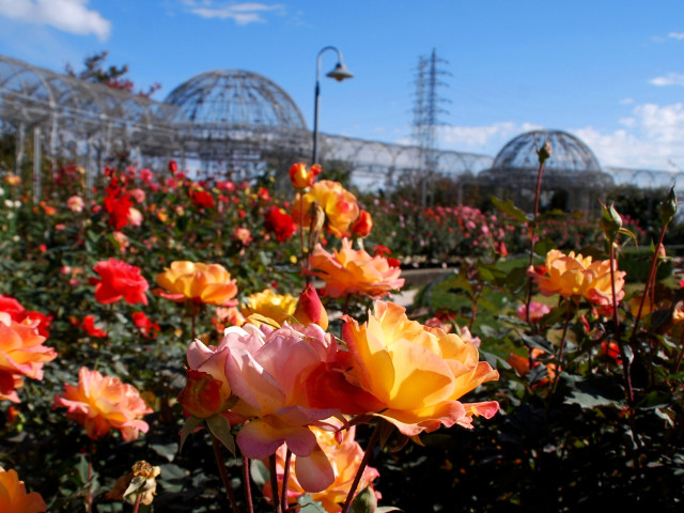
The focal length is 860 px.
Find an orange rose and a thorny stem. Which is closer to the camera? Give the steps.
Orange rose: at (414, 370), depth ≈ 56.1 cm
Thorny stem: at (531, 244), depth ≈ 112.8 cm
Compare the depths: 56.1 < 112.8
Answer: orange rose
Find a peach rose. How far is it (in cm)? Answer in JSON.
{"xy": [271, 391], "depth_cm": 55.4}
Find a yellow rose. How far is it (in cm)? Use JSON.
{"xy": [355, 271], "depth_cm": 82.0}
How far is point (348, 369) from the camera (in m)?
0.566
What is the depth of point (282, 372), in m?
0.559
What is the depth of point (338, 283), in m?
0.838
